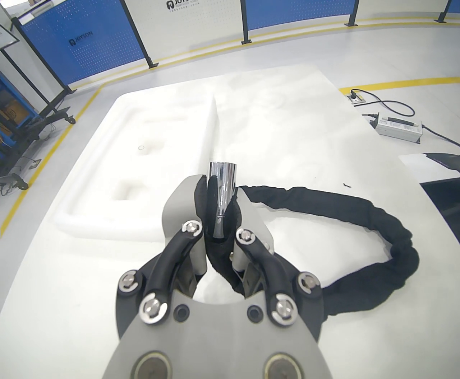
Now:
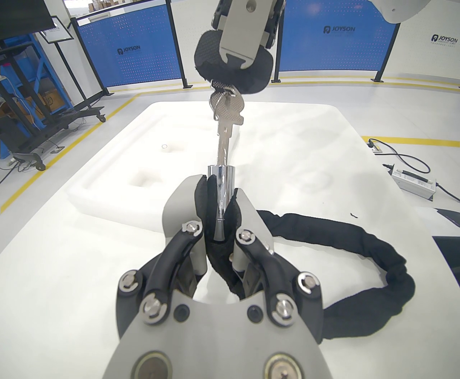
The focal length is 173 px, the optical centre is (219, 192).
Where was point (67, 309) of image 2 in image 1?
[87, 337]
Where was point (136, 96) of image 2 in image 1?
[100, 87]
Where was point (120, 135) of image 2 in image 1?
[92, 142]
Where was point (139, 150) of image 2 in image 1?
[115, 157]
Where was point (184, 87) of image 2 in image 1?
[150, 67]
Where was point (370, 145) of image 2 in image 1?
[353, 96]
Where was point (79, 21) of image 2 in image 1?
[21, 20]
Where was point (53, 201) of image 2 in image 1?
[41, 230]
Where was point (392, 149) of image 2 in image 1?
[375, 97]
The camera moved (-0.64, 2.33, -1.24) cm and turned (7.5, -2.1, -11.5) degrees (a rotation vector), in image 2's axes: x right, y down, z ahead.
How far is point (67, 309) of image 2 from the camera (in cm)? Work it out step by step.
Match in image 1: (87, 337)
Lens distortion: too large to triangulate
Depth ≈ 17.0 cm
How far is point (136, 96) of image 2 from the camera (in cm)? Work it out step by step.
Match in image 1: (100, 87)
Lens distortion: too large to triangulate
Depth ≈ 279.6 cm
